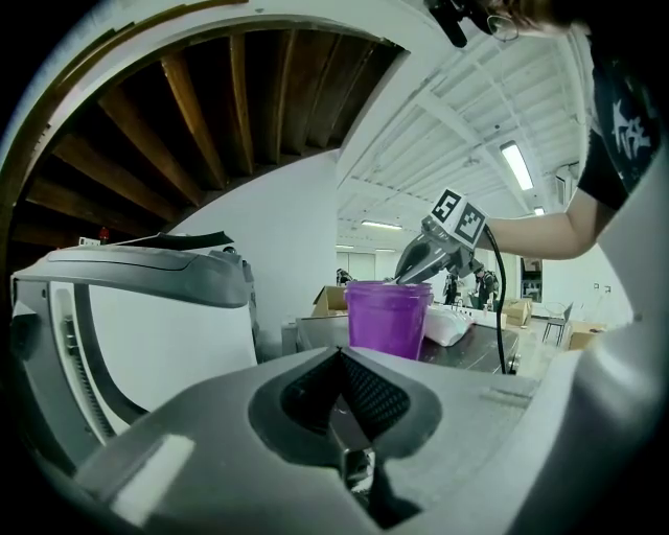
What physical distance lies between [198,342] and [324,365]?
0.809ft

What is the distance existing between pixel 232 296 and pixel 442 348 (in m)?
0.487

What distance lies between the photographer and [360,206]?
3316 millimetres

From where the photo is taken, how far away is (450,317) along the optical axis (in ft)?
1.085

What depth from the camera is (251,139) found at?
0.935 metres

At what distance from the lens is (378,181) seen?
2385mm

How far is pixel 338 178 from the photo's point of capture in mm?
2014

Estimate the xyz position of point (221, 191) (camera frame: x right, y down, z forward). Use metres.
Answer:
(-1.026, -0.691, 1.155)

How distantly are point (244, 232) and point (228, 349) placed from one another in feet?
4.307

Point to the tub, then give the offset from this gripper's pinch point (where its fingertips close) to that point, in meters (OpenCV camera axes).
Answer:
(387,319), offset (0.072, 0.025, 0.119)

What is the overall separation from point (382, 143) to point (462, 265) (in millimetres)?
2014

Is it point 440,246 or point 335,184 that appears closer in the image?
point 440,246

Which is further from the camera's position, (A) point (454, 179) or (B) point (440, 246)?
(A) point (454, 179)

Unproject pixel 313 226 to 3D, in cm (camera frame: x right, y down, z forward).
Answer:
(-23.0, -44.0, 159.9)

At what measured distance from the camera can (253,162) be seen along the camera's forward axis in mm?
1152

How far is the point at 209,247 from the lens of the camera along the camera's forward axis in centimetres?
36.8

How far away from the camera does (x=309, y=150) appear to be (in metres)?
1.419

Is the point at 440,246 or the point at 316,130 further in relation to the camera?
the point at 316,130
